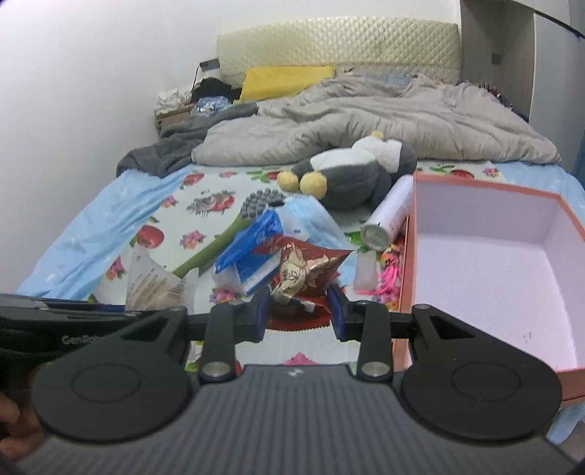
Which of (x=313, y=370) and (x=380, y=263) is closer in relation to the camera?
(x=313, y=370)

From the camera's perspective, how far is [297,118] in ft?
2.952

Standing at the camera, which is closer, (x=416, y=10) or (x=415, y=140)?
(x=415, y=140)

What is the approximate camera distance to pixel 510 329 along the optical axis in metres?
0.276

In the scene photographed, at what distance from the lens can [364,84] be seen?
0.976 meters

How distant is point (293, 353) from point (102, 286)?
35.5 centimetres

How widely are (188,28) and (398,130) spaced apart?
201.5 cm

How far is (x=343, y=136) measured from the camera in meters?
0.708

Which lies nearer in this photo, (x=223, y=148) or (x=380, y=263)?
(x=380, y=263)

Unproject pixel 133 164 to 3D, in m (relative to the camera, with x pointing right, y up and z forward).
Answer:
(-0.661, 0.246, 0.934)

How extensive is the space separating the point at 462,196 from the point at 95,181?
5.612ft

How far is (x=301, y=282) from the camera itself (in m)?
0.139

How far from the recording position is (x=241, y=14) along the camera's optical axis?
1.575m

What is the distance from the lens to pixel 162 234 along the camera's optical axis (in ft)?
1.823

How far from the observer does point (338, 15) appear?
1.514m

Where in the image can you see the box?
(410, 256)

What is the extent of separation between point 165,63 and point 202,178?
5.456ft

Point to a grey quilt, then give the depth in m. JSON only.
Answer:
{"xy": [366, 121], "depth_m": 0.712}

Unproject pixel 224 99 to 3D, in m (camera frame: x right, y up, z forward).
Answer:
(-0.510, 0.887, 1.712)
